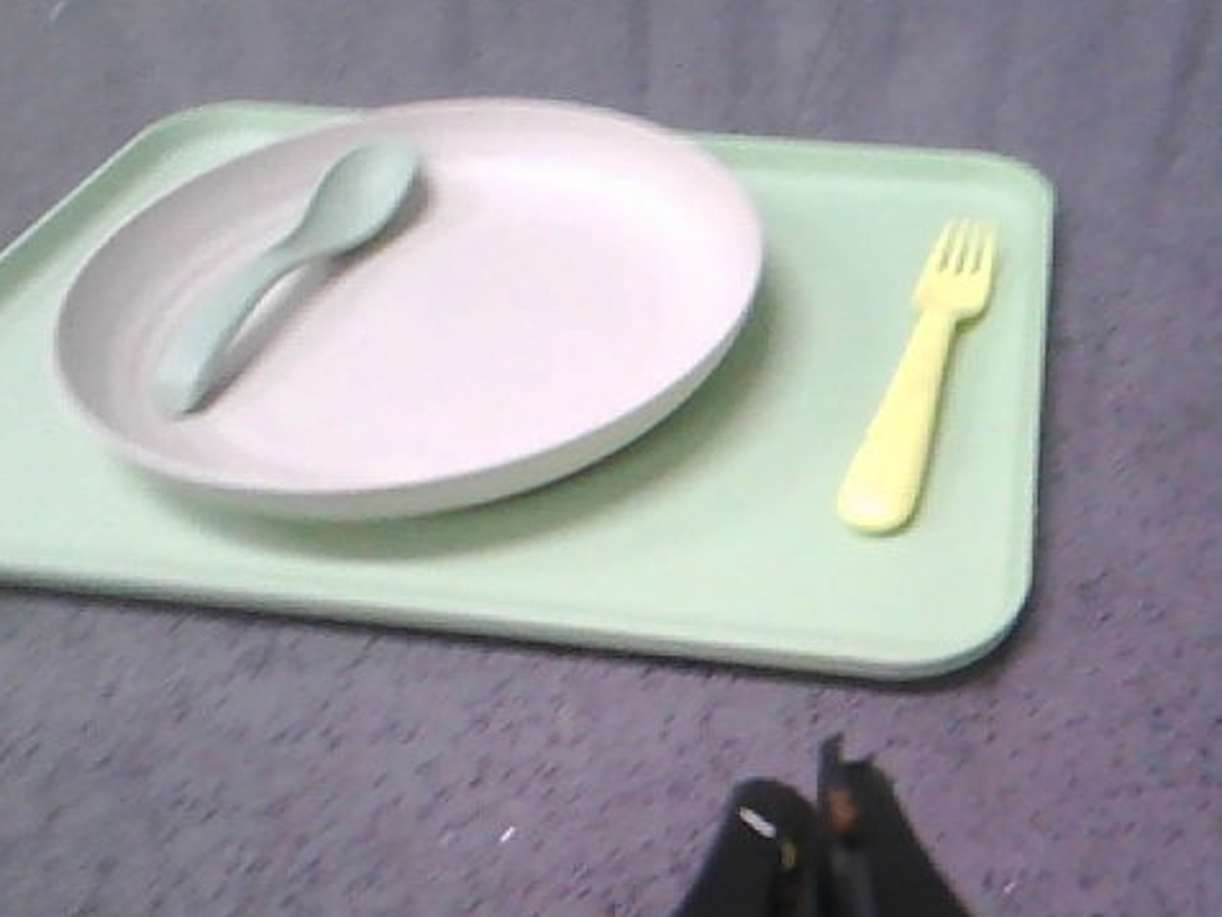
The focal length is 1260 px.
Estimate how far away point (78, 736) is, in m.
0.318
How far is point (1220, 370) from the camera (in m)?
0.418
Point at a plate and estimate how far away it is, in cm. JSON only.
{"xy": [559, 288], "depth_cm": 45.5}
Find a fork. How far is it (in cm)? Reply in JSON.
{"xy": [885, 477], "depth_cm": 37.0}
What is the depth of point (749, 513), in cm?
36.9
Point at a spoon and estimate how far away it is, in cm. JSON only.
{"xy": [367, 185], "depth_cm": 48.1}
